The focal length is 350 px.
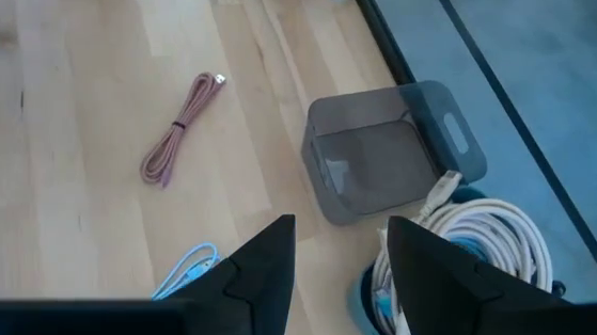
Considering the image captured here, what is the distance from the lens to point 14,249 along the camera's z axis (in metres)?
0.34

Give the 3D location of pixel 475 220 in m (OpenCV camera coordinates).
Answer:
(0.163, 0.049, 0.309)

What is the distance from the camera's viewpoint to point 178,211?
389mm

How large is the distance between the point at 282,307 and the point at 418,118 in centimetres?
45.0

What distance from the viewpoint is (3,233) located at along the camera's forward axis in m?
0.35

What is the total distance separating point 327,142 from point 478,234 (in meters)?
0.22

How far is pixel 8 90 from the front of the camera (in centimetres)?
40.6

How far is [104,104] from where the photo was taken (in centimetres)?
42.1

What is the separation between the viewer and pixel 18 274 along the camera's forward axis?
13.28 inches

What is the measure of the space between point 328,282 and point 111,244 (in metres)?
0.23

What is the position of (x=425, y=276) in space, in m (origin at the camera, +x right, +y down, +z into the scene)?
(0.030, 0.025, 0.078)

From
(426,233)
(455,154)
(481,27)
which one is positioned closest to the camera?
(426,233)

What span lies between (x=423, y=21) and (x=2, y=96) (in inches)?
74.91

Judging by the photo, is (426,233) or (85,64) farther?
(85,64)

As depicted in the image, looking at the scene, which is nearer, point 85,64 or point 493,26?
point 85,64

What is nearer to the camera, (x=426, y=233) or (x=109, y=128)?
(x=426, y=233)

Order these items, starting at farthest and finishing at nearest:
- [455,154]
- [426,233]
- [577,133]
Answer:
[577,133] → [455,154] → [426,233]

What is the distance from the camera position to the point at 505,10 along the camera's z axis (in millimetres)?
2044

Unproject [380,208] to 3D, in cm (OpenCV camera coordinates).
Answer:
(10.5, 5.3, 43.7)

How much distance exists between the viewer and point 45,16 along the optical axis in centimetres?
45.2

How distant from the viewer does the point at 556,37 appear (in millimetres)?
2039

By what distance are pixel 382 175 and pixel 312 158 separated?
0.341 feet

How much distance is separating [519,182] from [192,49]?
1.57 meters
